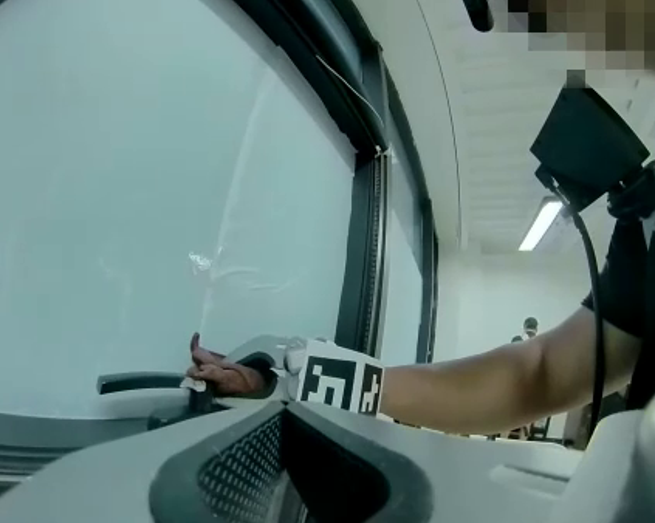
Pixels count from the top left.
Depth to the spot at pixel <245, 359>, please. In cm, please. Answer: 26 cm from the camera.
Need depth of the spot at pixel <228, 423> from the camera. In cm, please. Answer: 7 cm, roughly.
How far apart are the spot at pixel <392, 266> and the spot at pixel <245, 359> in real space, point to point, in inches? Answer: Best guess: 39 in.
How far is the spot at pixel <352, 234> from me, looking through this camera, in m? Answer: 0.67 m, roughly.
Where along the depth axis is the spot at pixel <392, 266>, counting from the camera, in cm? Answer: It's 115 cm away.
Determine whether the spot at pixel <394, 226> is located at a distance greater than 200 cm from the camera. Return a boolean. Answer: False
